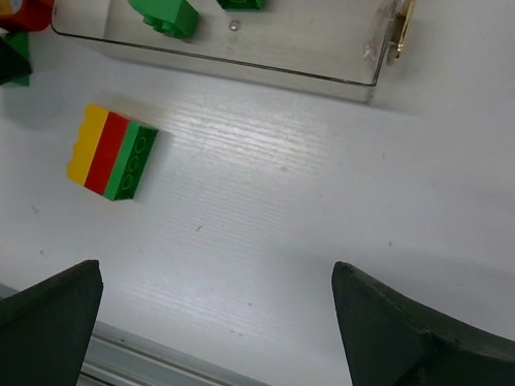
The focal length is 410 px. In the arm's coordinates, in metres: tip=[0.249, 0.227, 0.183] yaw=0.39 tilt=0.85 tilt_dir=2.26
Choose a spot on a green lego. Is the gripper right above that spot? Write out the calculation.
Green lego: pixel (165, 10)
Going straight down, the gripper lands at: (295, 230)
Error right in the image ≈ -0.086 m
Error up in the image ≈ 0.156 m
Image right, in the arm's axes = (cos(yaw), sin(yaw)) = (cos(0.39), sin(0.39)) = (0.925, 0.380)
Image up, in the arm's axes = (-sin(yaw), cos(yaw)) = (-0.380, 0.925)
Move = error right * image right + error up * image up = -0.086 * (0.925, 0.380) + 0.156 * (-0.380, 0.925) = (-0.139, 0.112) m
New position = tip + move = (0.249, 0.227) + (-0.139, 0.112) = (0.110, 0.339) m
Distance to move = sqrt((-0.139)^2 + 0.112^2) = 0.179 m
Lined up (within 0.02 m)? 0.179 >= 0.02, so no
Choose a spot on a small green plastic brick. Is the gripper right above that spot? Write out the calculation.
Small green plastic brick: pixel (19, 39)
Going straight down, the gripper lands at: (295, 230)
Error right in the image ≈ -0.243 m
Error up in the image ≈ 0.163 m
Image right, in the arm's axes = (cos(yaw), sin(yaw)) = (cos(0.39), sin(0.39)) = (0.925, 0.380)
Image up, in the arm's axes = (-sin(yaw), cos(yaw)) = (-0.380, 0.925)
Move = error right * image right + error up * image up = -0.243 * (0.925, 0.380) + 0.163 * (-0.380, 0.925) = (-0.287, 0.058) m
New position = tip + move = (0.249, 0.227) + (-0.287, 0.058) = (-0.038, 0.285) m
Distance to move = sqrt((-0.287)^2 + 0.058^2) = 0.293 m
Lined up (within 0.02 m)? 0.293 >= 0.02, so no
